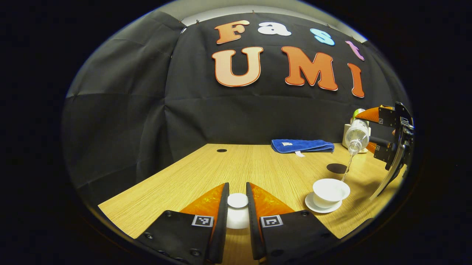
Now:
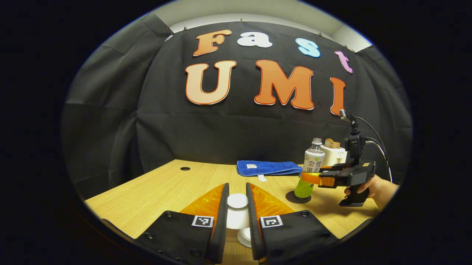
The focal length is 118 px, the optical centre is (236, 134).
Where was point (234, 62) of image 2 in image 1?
[261, 48]
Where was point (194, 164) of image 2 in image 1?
[229, 146]
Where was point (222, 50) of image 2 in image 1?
[245, 38]
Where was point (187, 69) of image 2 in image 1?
[214, 55]
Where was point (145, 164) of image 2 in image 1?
[175, 152]
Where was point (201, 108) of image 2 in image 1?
[233, 90]
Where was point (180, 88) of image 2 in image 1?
[208, 74]
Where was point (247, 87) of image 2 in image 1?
[276, 70]
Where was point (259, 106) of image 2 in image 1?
[290, 87]
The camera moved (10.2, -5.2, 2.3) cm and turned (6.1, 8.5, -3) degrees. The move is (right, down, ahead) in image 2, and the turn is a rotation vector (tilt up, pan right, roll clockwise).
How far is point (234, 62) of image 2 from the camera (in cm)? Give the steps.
In image 1: (261, 48)
Lens distortion: too large to triangulate
Depth ≈ 56.2 cm
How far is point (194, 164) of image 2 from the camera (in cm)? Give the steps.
In image 1: (229, 146)
Lens distortion: too large to triangulate
Depth ≈ 64.6 cm
